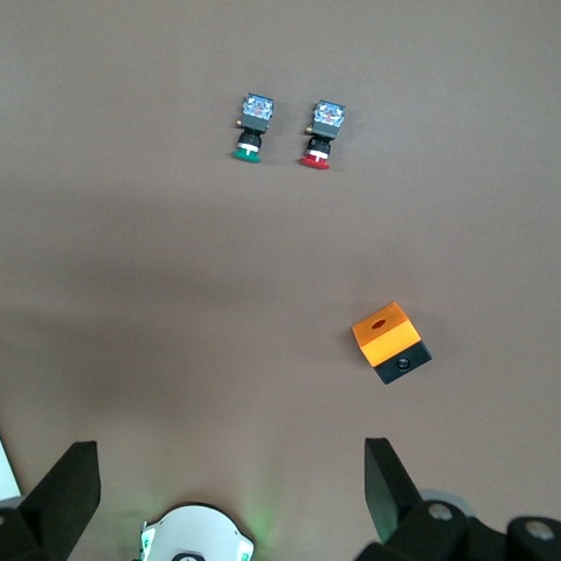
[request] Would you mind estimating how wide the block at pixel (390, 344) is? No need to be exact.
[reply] It measures about 7 cm.
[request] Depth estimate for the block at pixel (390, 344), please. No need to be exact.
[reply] Roughly 58 cm.
